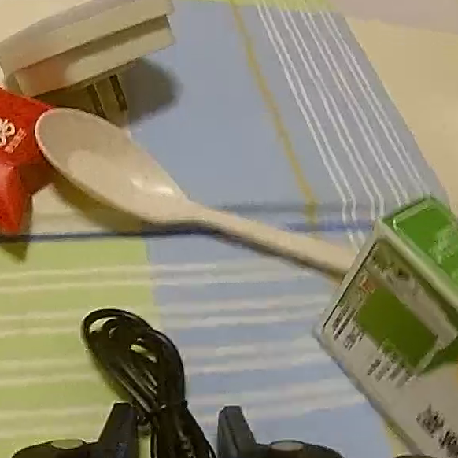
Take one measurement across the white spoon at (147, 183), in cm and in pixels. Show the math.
True span ≈ 10.3 cm
Edge pixels: (36, 125), (282, 255)
Apparent span = √((282 - 36)² + (255 - 125)²) = 278 px
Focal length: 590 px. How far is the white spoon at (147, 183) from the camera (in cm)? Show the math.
Depth = focal length · true span / apparent span = 590 · 10.3 / 278 = 21.9 cm
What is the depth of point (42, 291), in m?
0.195
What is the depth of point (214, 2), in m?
0.324
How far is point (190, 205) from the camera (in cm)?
21.9
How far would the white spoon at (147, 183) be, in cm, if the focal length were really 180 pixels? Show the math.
Depth = focal length · true span / apparent span = 180 · 10.3 / 278 = 6.7 cm
